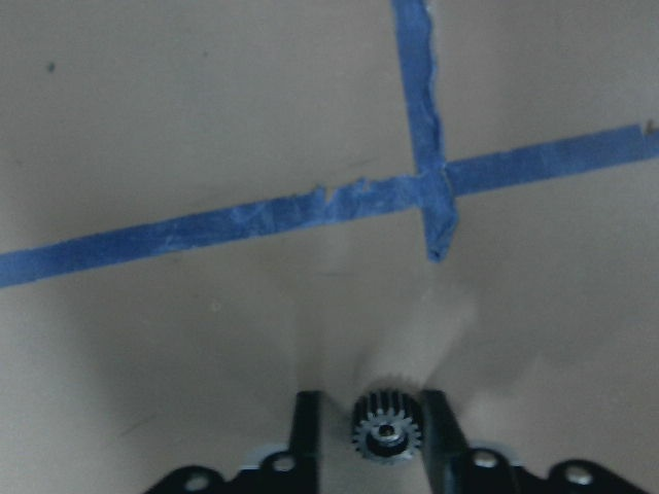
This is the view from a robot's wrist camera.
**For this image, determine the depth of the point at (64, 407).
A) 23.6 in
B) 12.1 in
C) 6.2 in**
C

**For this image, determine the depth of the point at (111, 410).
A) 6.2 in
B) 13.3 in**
A

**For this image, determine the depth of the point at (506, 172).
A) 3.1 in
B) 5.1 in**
B

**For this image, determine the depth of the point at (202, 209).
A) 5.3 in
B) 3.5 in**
A

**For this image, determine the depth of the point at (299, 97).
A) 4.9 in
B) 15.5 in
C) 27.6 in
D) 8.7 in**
A

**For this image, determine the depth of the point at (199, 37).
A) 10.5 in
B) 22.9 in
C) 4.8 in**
C

